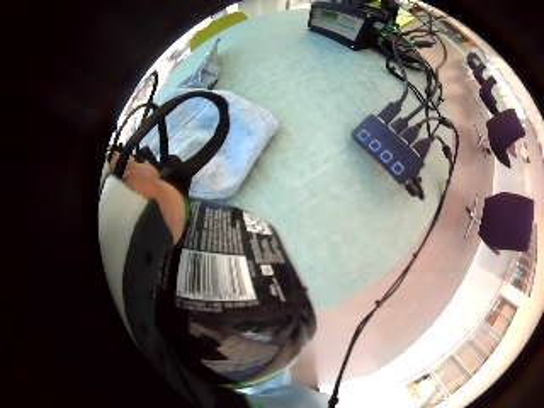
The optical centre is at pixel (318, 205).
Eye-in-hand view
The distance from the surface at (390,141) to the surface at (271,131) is 13.6 cm.
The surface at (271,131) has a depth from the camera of 14.1 cm.
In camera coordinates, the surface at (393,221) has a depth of 18.6 cm.
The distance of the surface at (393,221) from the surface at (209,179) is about 24.9 cm.
